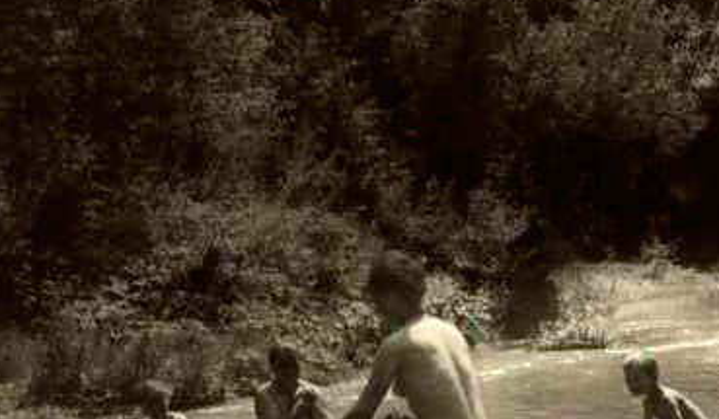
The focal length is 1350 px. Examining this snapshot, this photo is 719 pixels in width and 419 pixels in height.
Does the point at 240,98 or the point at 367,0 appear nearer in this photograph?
the point at 240,98

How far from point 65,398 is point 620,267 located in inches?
652

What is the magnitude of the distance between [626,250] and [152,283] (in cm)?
1625

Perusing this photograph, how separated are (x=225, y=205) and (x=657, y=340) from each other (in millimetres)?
6855

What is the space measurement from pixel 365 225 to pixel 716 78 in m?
16.3

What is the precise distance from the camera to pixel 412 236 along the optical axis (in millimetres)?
23723

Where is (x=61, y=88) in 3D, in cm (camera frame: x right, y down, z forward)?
(-426, -172, 1977)

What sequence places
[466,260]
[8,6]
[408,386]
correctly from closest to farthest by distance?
[408,386]
[8,6]
[466,260]

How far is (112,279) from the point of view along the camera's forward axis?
18524 millimetres

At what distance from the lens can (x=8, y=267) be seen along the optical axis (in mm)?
18456

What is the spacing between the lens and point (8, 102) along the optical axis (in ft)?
63.2

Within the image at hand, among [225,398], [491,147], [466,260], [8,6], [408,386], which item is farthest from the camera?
[491,147]

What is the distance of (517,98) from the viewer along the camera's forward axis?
2997 cm

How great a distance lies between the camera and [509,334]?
2108 cm

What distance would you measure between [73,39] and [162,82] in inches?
65.8

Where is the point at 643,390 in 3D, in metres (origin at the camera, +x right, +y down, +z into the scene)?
(1.86, 1.18, 8.74)

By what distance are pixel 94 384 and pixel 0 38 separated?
19.1 ft

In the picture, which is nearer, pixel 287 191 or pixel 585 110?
pixel 287 191

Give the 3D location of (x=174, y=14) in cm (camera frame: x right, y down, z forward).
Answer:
(-280, -295, 2097)

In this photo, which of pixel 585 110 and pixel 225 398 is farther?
pixel 585 110

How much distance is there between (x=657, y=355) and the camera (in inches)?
652

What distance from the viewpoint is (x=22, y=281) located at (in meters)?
18.2

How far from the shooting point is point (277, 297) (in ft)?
63.3
